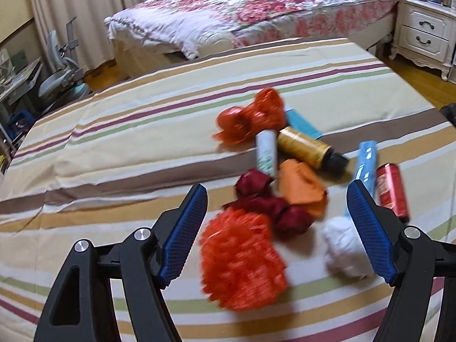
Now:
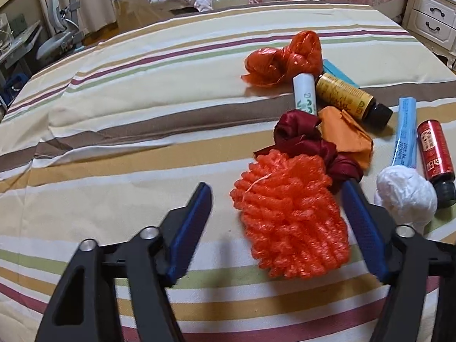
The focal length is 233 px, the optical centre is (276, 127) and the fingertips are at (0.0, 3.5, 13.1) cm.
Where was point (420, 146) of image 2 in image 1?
[377, 190]
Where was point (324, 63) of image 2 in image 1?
[289, 114]
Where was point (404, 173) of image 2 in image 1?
[343, 225]
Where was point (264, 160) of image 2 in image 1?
[221, 217]
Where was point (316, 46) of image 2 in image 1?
[276, 103]
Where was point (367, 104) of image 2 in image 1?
[322, 156]
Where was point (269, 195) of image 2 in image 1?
[216, 249]
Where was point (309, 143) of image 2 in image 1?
[260, 200]
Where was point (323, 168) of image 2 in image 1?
[267, 223]
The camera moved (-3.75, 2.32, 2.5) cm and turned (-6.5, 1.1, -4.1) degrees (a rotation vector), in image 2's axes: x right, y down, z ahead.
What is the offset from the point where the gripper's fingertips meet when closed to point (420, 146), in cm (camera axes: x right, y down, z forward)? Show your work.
In image 1: (377, 190)
Lens distortion: too large to triangulate
Depth ≈ 16.4 cm
Right of the camera ≈ 11.8 cm
Down from the camera ≈ 1.6 cm
Offset = (right, down, depth) - fingertips = (11.8, 1.6, 16.4) - (0.0, 3.5, 13.1) = (11.8, -1.9, 3.3) cm
Would closing now pinch that exact spot? no
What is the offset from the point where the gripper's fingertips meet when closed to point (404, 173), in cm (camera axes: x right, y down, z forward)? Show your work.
In image 1: (343, 225)
Lens distortion: too large to triangulate
Depth ≈ 11.7 cm
Right of the camera ≈ 7.3 cm
Down from the camera ≈ 2.6 cm
Offset = (right, down, depth) - fingertips = (7.3, 2.6, 11.7) - (0.0, 3.5, 13.1) = (7.3, -0.9, -1.4) cm
Would closing now pinch that exact spot? no
